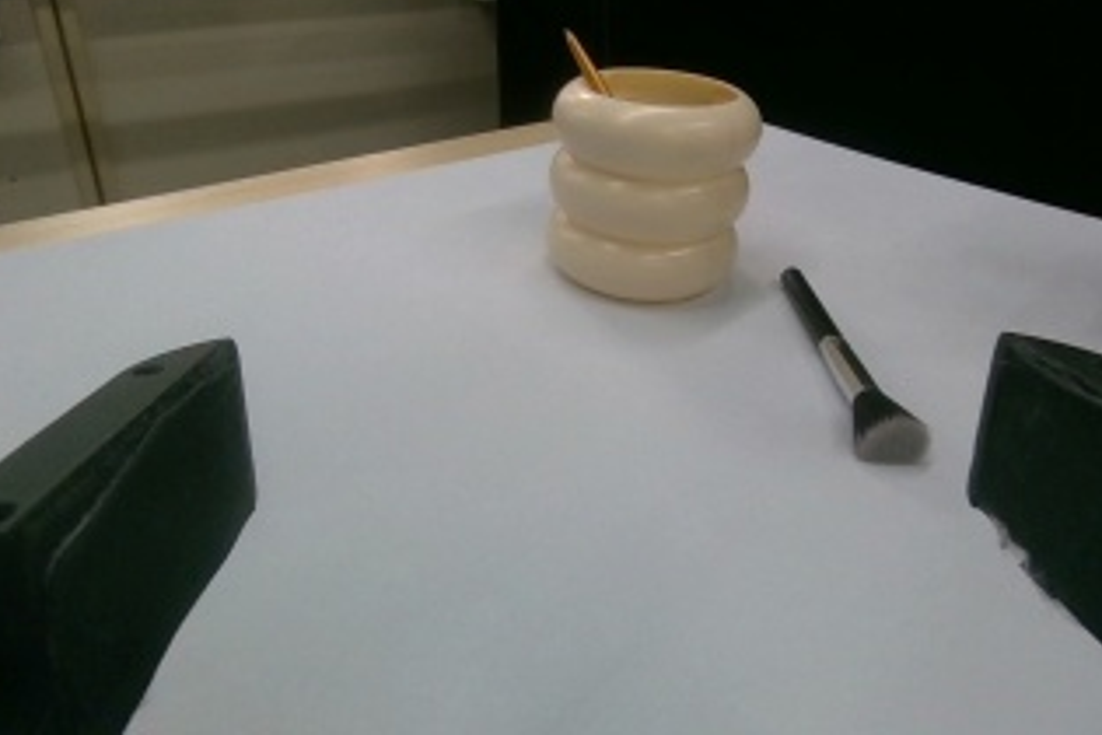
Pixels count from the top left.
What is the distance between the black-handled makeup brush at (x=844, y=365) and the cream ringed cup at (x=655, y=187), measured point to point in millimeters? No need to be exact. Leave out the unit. 114
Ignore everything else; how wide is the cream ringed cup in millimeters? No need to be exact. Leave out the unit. 97
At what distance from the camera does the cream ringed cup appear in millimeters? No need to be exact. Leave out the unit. 350
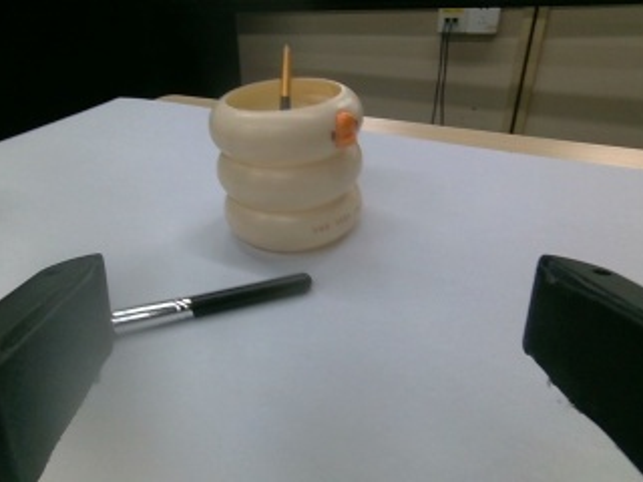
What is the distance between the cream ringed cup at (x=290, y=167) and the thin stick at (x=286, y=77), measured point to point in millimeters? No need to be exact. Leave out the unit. 88
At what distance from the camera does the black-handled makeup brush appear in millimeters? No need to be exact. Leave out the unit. 261
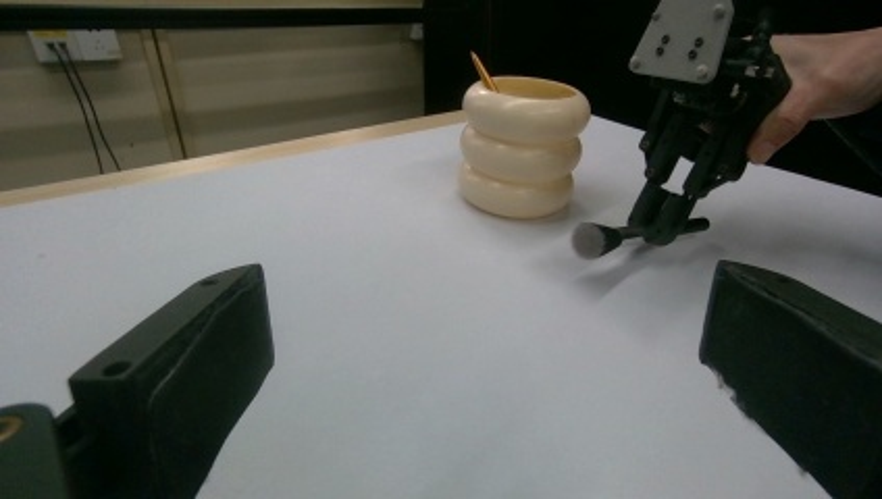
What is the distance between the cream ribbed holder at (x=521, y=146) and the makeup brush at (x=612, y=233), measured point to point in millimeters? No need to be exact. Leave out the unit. 100
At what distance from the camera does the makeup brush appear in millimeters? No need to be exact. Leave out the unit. 288
